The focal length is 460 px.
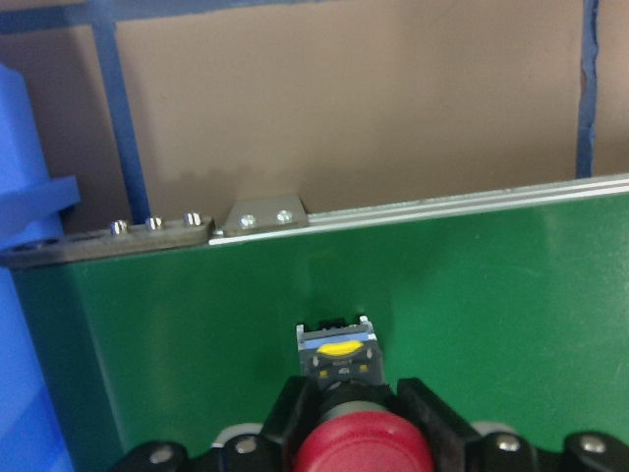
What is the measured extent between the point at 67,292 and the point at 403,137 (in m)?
0.175

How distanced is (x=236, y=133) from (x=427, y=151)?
0.102 metres

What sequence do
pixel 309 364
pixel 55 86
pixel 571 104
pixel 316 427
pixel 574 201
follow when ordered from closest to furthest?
pixel 316 427, pixel 309 364, pixel 574 201, pixel 55 86, pixel 571 104

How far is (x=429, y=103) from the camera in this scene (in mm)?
240

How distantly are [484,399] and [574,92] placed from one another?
0.623ft

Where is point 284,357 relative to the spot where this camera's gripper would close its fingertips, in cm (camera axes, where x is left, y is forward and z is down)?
(2.6, 3.1, -0.7)

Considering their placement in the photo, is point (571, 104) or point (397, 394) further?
point (571, 104)

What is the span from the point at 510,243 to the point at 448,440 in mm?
99

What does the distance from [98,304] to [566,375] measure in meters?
0.204

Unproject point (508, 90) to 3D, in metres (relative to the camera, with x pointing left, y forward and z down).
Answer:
(-0.102, 0.242, -0.078)

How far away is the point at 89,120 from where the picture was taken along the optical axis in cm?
22.8

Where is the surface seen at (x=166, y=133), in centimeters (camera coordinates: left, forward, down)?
(7.7, 23.3, -5.3)

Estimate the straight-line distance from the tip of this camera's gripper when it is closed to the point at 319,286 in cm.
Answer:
4.6

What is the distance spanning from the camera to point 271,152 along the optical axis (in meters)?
0.240

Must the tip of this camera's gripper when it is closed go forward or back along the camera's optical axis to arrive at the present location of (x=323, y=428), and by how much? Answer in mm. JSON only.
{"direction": "back", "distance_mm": 42}

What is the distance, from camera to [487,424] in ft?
0.431

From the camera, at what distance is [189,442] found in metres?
0.196

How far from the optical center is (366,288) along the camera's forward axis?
0.612 ft

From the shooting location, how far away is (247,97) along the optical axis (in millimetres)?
232

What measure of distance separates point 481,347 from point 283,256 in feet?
0.315

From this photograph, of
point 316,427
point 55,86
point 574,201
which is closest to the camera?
point 316,427

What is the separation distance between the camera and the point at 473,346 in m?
0.199

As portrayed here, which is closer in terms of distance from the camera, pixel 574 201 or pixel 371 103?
pixel 574 201

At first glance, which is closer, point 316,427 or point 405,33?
point 316,427

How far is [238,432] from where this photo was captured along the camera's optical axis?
0.406ft

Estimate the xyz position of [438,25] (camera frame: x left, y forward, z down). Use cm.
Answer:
(-6.2, 23.1, -10.8)

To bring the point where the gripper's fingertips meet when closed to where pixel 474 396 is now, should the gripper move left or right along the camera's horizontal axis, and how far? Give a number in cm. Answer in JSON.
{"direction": "right", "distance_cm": 5.8}
